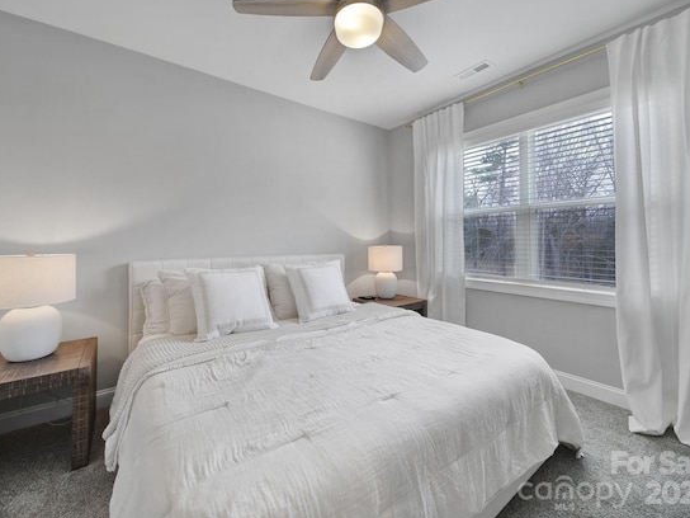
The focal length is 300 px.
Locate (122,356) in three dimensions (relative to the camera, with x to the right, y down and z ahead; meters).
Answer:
(-1.68, 0.73, 2.21)

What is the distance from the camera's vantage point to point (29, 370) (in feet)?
5.01

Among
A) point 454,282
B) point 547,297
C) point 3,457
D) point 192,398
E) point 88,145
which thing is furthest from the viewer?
point 454,282

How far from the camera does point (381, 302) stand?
3213mm

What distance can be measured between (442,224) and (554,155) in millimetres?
1096

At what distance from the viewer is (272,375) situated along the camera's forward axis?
4.51ft

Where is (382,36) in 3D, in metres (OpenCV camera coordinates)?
(0.21, -1.25, 1.66)

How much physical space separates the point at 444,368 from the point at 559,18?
2376 millimetres

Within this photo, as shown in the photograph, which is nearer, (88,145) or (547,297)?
(88,145)

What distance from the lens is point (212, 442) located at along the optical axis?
90 cm

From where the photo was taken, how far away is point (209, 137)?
2535 mm

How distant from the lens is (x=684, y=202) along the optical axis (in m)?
1.86

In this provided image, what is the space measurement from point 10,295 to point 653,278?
3747 millimetres

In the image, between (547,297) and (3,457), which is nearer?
(3,457)

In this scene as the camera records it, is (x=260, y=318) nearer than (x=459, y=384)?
No

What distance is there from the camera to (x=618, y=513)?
4.50ft

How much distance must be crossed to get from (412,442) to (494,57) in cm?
278

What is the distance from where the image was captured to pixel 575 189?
7.99 ft

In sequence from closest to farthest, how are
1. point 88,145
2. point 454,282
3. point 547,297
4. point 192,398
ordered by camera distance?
1. point 192,398
2. point 88,145
3. point 547,297
4. point 454,282

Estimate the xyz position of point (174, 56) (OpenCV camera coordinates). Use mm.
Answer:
(-1341, -1587, 2271)

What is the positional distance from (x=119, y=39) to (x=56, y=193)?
1194 mm

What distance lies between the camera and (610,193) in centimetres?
227

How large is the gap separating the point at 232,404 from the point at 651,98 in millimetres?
2982
